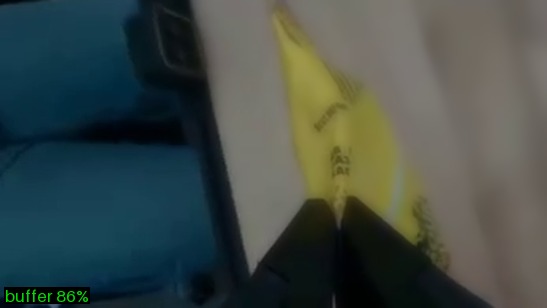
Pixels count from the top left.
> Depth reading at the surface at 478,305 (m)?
Estimated at 0.063 m.
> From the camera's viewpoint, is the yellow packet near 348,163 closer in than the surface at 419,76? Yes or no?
yes
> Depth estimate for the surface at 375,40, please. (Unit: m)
Somewhere near 0.319 m.
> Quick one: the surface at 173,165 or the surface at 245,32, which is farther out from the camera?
Probably the surface at 173,165.
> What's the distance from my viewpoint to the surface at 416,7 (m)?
The camera is 0.309 m from the surface at 416,7.
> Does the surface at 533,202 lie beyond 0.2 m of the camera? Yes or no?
yes
